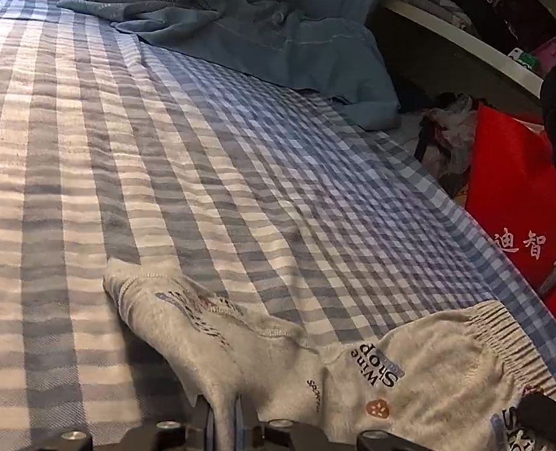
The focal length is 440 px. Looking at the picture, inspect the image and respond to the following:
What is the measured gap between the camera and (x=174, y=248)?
0.35 metres

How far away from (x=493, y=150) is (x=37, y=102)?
0.74m

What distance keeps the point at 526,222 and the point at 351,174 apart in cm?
32.6

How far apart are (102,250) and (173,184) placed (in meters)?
0.14

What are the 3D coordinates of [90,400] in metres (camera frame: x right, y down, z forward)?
(-0.102, 0.094, 0.207)

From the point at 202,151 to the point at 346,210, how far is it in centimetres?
20.8

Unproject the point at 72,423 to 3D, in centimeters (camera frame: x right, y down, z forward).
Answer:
(-10.6, 10.1, 19.0)

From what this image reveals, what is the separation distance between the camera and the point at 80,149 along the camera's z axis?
16.04 inches

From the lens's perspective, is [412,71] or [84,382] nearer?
[84,382]

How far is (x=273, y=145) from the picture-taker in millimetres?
653

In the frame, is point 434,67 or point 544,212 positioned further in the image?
point 434,67

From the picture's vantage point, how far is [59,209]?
0.32 metres

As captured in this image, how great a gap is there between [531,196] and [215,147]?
533 mm

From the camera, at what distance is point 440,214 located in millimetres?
791

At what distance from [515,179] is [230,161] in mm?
501

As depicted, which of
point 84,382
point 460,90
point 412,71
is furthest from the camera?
point 412,71

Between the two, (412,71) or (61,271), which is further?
(412,71)

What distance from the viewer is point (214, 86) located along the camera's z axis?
0.77 metres

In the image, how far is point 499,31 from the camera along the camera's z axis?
1052mm

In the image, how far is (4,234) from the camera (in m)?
0.27

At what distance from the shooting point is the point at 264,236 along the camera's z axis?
0.43 m

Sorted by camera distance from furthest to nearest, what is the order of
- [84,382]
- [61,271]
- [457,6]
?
[457,6] > [61,271] > [84,382]

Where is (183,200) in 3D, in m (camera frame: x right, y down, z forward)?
(-0.091, -0.025, 0.418)
